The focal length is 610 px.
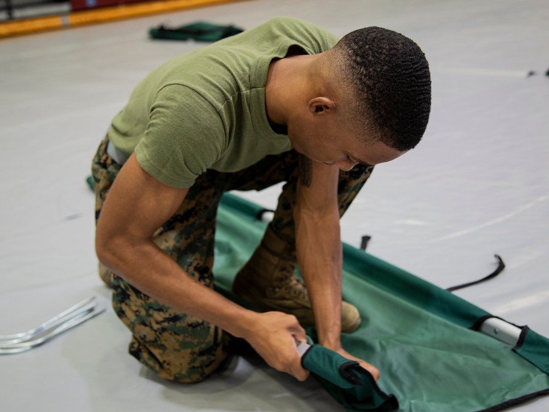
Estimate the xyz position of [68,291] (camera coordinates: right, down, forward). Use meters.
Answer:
(-0.60, 0.25, 1.75)

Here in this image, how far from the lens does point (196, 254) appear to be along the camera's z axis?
137cm

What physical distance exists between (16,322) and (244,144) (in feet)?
2.88

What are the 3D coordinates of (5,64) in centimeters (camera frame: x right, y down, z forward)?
(-228, -120, 512)

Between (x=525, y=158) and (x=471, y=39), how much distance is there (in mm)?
2247

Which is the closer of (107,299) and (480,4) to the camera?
(107,299)

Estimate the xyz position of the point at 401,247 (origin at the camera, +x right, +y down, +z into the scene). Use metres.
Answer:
(0.38, 0.12, 1.84)

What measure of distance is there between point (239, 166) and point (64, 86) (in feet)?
10.5

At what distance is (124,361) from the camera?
147cm

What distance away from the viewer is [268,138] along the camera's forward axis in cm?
120

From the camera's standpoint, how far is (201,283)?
128cm

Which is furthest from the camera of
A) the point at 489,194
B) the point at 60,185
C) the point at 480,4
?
the point at 480,4

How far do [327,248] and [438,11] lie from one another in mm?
4800

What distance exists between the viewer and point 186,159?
1.05 meters

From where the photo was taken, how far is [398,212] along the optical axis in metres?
2.04

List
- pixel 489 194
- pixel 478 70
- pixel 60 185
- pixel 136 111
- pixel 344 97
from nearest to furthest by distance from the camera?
pixel 344 97
pixel 136 111
pixel 489 194
pixel 60 185
pixel 478 70

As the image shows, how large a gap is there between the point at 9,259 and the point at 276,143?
1130 mm

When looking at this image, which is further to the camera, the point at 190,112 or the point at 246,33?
the point at 246,33

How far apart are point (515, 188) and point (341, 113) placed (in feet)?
4.24

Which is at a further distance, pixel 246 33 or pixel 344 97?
pixel 246 33

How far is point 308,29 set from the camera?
1.28 m

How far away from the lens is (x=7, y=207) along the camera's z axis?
2.32 metres

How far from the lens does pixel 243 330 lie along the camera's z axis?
3.88ft
